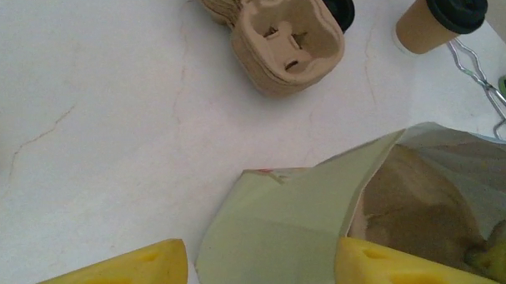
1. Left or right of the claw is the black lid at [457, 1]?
right
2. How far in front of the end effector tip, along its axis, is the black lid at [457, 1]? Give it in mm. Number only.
366
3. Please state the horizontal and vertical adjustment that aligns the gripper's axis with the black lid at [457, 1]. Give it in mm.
right: 247; up: 46
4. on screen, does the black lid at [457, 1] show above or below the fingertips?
above
